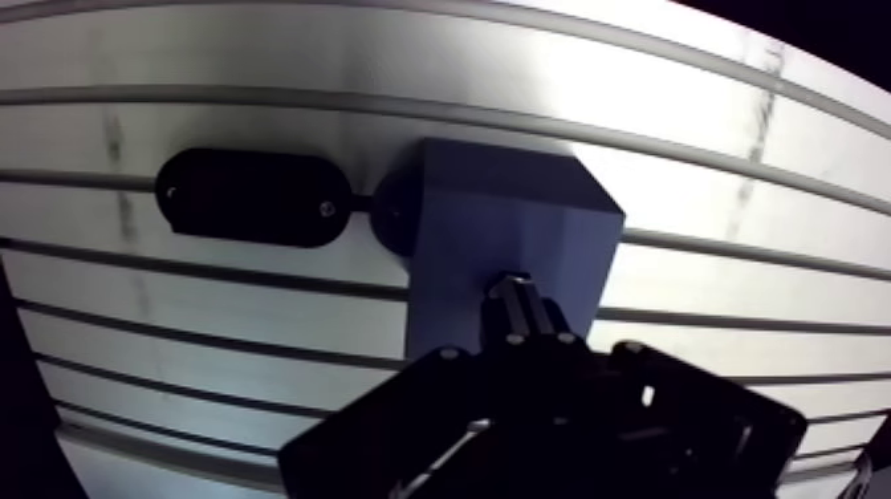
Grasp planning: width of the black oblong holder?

4 centimeters

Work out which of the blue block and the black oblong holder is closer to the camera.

The blue block

